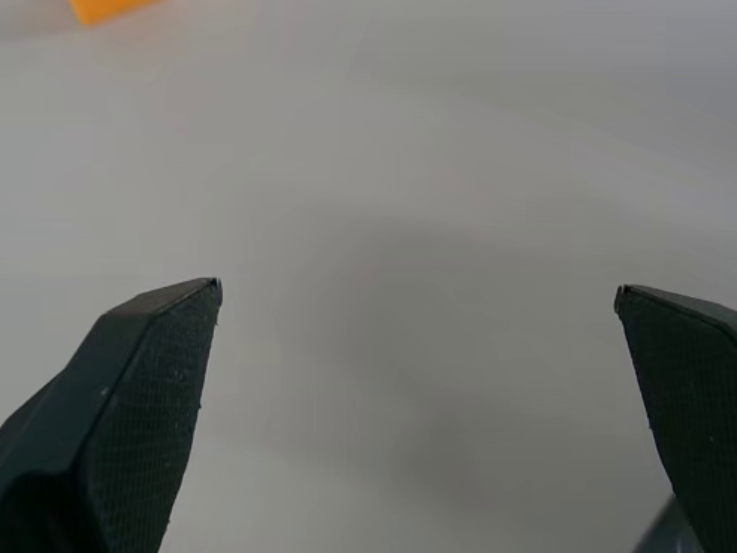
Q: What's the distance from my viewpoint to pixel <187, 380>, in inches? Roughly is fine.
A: 3 in
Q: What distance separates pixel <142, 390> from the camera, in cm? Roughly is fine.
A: 7 cm
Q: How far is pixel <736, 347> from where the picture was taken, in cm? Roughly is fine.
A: 7 cm
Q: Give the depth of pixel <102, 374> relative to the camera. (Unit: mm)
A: 66 mm
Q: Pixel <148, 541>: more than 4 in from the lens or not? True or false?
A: false
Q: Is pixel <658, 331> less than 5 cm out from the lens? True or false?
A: false
